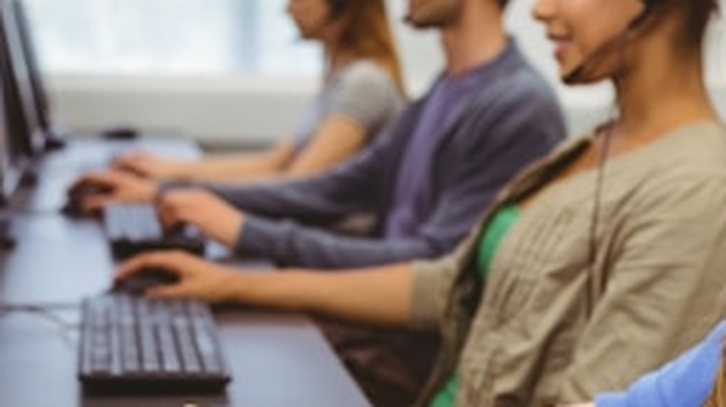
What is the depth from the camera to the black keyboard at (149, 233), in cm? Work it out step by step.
Edge pixels: (106, 240), (201, 234)
True size across the view ≈ 13.9 cm
Size in pixels = √((201 - 106)² + (240 - 234)²) = 95 px
Focal length ≈ 1760 px
Distance from the camera = focal length · true size / size in pixels = 1760 · 13.9 / 95 = 257.5 cm
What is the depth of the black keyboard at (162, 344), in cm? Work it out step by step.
Edge pixels: (77, 344), (221, 344)
True size across the view ≈ 14.7 cm
Size in pixels = 221 - 77 = 144 px
Distance from the camera = focal length · true size / size in pixels = 1760 · 14.7 / 144 = 179.7 cm
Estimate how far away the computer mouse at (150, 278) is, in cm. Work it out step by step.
Edge pixels: (116, 272), (180, 279)
True size across the view ≈ 8.1 cm
Size in pixels = √((180 - 116)² + (279 - 272)²) = 64 px
Distance from the camera = focal length · true size / size in pixels = 1760 · 8.1 / 64 = 222.8 cm
